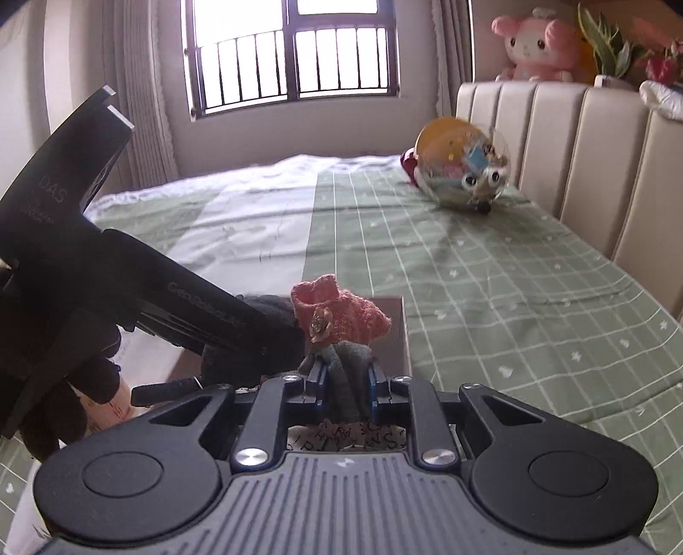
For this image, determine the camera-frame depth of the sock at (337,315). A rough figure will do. about 14 centimeters
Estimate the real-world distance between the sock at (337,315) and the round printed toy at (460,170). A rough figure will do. about 60 centimeters
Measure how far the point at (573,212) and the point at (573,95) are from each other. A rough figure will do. about 26 centimeters
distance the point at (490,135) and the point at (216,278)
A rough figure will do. about 62 centimeters
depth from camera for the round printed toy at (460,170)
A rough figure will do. about 62 centimeters
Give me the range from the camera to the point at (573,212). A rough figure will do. about 52 centimeters
